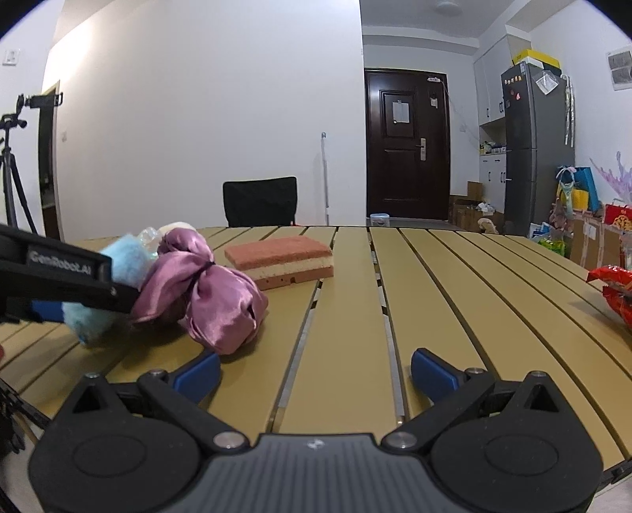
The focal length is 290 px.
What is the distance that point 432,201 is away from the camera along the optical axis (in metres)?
3.712

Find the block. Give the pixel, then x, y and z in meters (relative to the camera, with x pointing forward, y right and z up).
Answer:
[281,259], at (0.268, -0.034, 0.024)

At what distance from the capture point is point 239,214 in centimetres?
130.8

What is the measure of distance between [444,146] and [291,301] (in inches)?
161.31

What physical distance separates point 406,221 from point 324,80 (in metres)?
2.475

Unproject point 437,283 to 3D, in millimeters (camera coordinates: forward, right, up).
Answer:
(277, 119, 2)

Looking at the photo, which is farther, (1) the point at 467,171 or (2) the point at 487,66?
(1) the point at 467,171

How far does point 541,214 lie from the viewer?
1909 mm

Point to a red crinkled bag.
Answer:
(614, 292)

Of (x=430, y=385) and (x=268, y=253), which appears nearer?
(x=430, y=385)

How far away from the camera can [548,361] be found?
143 millimetres

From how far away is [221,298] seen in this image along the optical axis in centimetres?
16.1

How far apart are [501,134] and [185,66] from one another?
353.6 centimetres

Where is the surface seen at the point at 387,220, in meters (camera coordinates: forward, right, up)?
(1.761, 0.430, 0.402)

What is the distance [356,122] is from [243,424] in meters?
1.748

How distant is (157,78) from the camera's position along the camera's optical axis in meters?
1.500

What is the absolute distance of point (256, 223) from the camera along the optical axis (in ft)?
4.314

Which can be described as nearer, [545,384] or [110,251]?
[545,384]

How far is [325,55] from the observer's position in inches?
54.28
